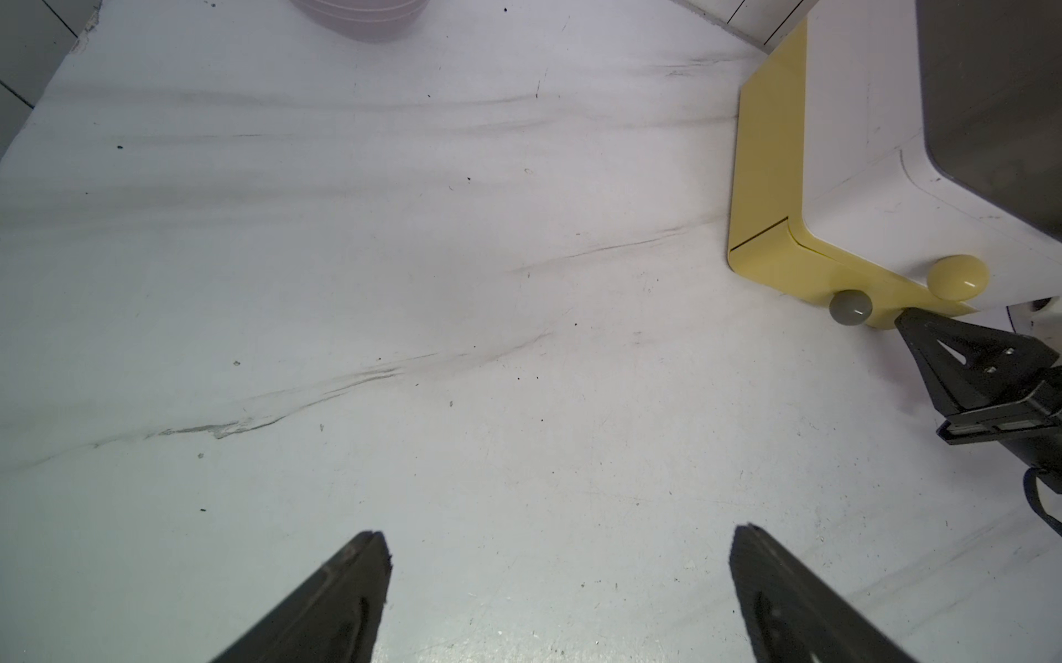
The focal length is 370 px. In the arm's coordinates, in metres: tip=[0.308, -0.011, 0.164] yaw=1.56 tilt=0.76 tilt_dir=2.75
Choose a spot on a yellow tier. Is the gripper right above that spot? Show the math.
Yellow tier: pixel (766, 173)
Spot straight below the gripper: (470, 473)
Offset right in the picture ≈ 0.224 m
Offset up in the picture ≈ 0.214 m
Picture right, in the arm's axes = (cos(yaw), sin(yaw)) = (cos(1.56), sin(1.56)) = (0.011, 1.000)
Picture up, in the arm's axes = (-sin(yaw), cos(yaw)) = (-1.000, 0.011)
Move = offset right · picture right + offset up · picture up = 0.224 · (0.011, 1.000) + 0.214 · (-1.000, 0.011) = (-0.212, 0.226) m
New position = tip + move = (0.308, -0.011) + (-0.212, 0.226) = (0.096, 0.215) m
Distance to move = √((-0.212)² + 0.226²) = 0.310 m
Lined up (within 0.02 m)? 0.310 ≥ 0.02, so no
